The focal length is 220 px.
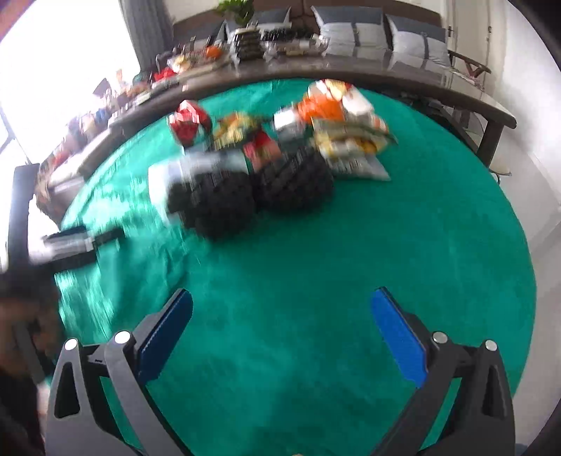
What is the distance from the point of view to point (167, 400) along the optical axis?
93mm

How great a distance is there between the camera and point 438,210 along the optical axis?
0.153 metres

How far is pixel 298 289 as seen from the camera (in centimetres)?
13.3

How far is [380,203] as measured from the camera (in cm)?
16.6

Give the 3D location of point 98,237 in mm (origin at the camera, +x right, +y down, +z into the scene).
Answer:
(-172, 5, 151)

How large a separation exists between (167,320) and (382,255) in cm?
13.6

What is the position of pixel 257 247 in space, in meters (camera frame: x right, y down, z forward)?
(-0.016, 0.010, 0.155)

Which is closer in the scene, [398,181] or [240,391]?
[240,391]

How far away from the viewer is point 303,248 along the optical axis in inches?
5.92

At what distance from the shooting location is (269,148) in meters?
0.188

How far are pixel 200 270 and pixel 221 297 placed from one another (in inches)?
1.11

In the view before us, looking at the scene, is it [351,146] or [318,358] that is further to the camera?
[351,146]

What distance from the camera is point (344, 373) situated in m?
0.098

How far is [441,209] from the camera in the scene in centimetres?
15.4

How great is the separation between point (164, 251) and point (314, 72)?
1.462 ft

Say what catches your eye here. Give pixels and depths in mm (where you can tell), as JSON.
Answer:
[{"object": "can", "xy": [188, 121], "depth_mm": 223}, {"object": "black nets", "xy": [252, 193]}]

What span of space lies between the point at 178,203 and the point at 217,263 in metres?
0.051

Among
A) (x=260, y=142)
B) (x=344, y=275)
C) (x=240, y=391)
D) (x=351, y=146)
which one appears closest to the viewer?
(x=240, y=391)
